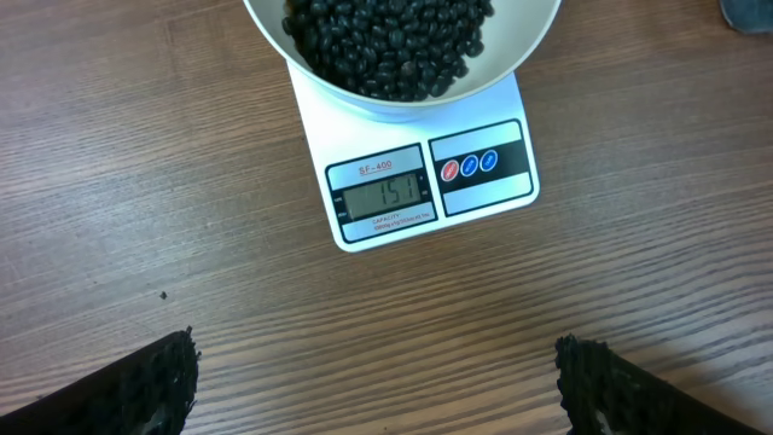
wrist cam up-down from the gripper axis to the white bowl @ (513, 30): 2.8 inches up
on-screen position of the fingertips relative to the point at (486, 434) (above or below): above
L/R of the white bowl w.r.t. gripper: right
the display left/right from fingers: 0.2 inches left
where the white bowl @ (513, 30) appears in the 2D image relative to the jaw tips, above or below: above
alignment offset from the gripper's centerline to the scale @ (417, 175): 0.8 inches right / 0.8 inches down
